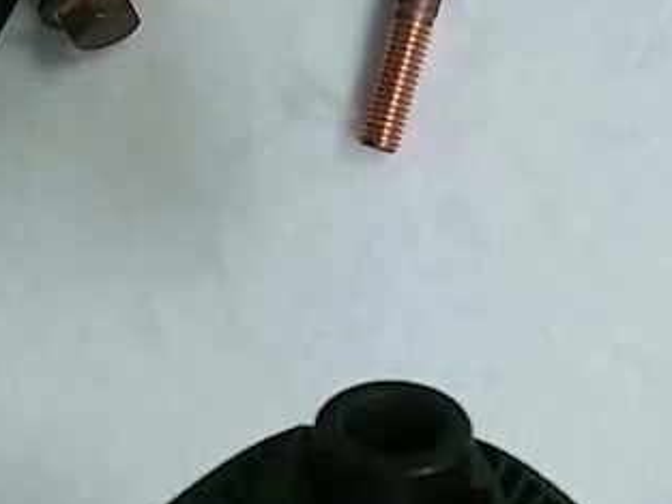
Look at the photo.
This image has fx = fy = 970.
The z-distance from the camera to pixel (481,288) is 21 cm.
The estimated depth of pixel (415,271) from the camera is 21 cm.
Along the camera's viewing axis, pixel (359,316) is 21 cm out.
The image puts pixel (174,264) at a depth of 21 cm.
